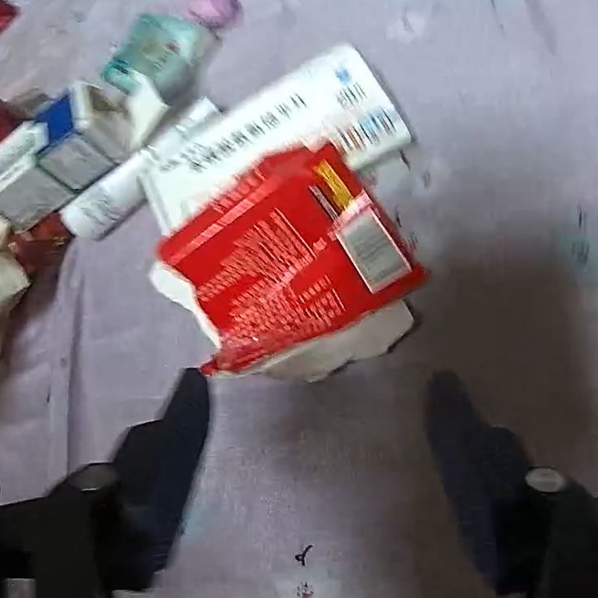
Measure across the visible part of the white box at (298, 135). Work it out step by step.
True size ≈ 11.1 cm
Opposite edges: (153, 215), (384, 88)
Size in the image = sqrt((384 - 153)^2 + (215 - 88)^2) = 264 px
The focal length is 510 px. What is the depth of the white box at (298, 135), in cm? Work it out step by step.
Depth = focal length * true size / size in the image = 510 * 11.1 / 264 = 21.4 cm
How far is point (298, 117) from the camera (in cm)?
20.3
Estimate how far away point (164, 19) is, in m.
0.28
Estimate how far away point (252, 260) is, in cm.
19.0
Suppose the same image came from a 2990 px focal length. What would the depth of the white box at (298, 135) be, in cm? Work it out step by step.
Depth = focal length * true size / size in the image = 2990 * 11.1 / 264 = 125.7 cm
